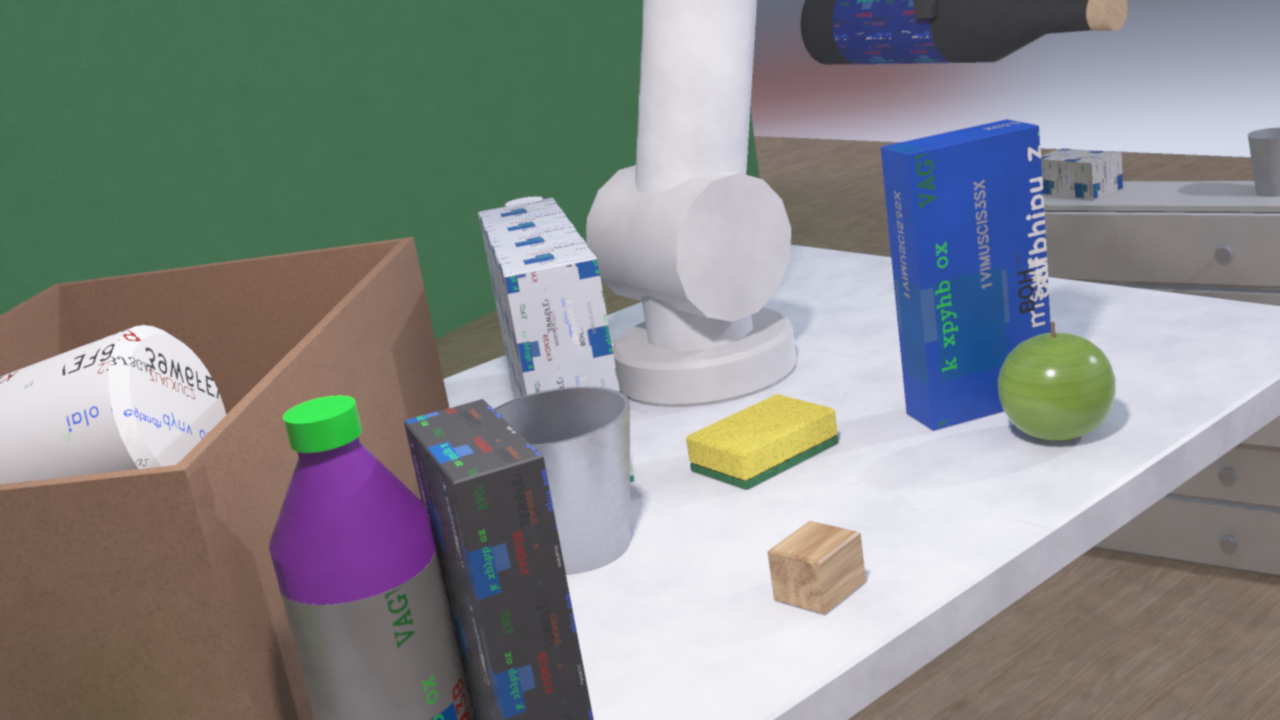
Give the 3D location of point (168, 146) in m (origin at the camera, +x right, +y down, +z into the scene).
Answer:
(-1.248, -0.565, 3.580)

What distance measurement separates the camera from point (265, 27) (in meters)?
3.800

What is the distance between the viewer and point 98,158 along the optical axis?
3.421 meters

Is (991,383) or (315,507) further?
(991,383)

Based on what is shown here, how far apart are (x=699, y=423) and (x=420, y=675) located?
429mm

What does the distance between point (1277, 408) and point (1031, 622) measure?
1.475m

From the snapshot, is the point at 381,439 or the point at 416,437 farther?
the point at 381,439

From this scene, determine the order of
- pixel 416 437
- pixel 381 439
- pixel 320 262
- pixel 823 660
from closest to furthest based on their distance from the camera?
pixel 416 437 < pixel 823 660 < pixel 381 439 < pixel 320 262

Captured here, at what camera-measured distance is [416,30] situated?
4.260 meters

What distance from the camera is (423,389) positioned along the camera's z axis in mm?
892

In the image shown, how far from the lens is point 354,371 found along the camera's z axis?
0.765m

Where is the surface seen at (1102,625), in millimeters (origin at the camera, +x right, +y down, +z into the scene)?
(770, 442, 2253)

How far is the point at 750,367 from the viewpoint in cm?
100.0

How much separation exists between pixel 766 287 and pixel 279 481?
18.35 inches

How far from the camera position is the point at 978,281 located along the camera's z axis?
2.868 feet

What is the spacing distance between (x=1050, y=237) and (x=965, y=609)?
1.737 meters

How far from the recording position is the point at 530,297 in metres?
0.842
